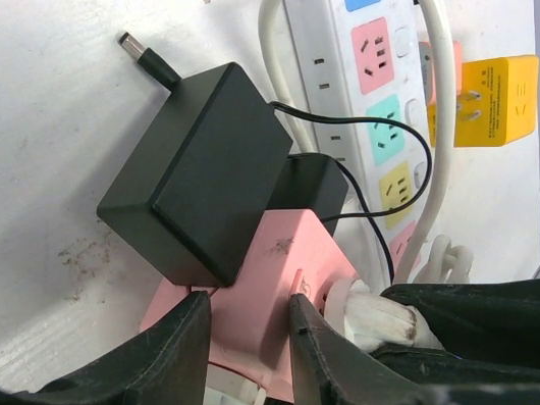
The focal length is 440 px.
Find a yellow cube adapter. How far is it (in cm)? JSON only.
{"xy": [497, 101], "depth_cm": 30.3}
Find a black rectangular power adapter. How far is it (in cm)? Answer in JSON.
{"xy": [182, 206], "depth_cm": 13.7}
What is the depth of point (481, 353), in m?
0.176
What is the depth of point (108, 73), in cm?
17.5
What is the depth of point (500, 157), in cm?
45.3
